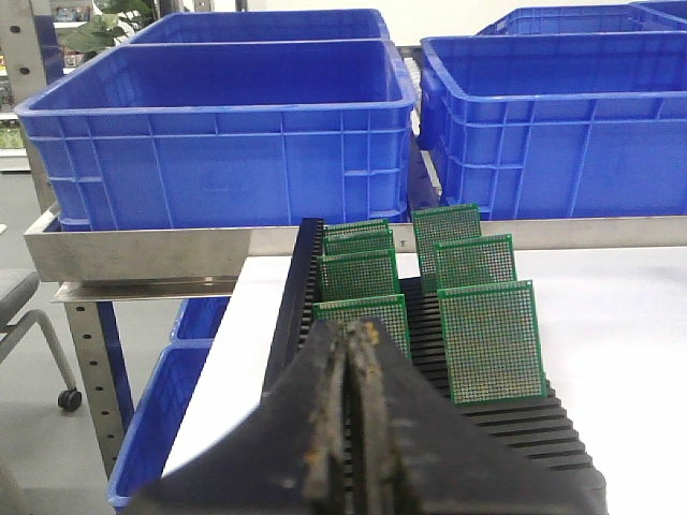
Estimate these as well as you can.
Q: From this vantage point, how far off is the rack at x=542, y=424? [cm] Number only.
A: 31.4
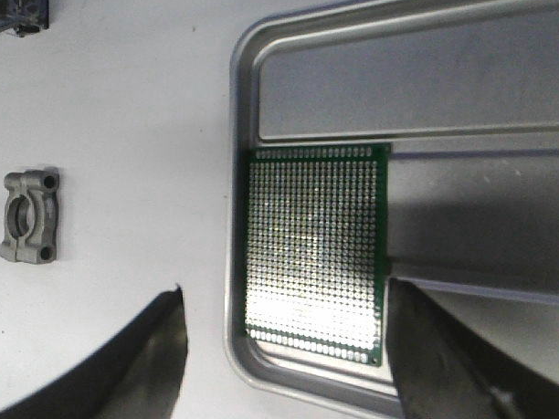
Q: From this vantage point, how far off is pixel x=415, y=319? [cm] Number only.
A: 9.5
